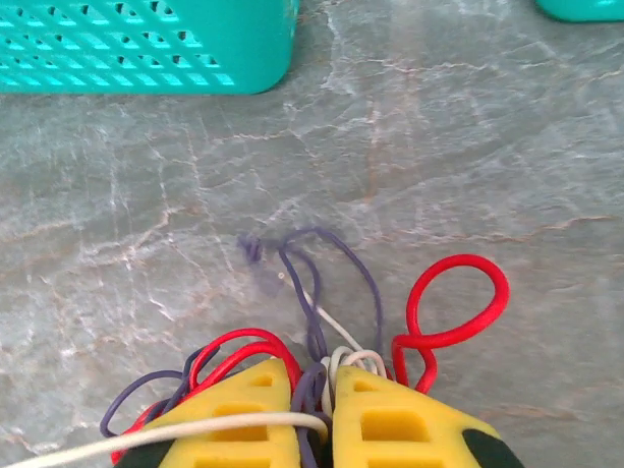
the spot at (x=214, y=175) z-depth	16 cm
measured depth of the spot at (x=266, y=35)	13 cm
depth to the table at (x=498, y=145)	14 cm
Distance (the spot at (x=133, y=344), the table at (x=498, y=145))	15 cm
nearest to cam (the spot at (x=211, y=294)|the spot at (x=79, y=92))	The spot at (x=211, y=294)
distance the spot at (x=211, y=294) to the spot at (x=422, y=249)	8 cm
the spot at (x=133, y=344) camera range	14 cm
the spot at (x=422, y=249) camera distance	13 cm
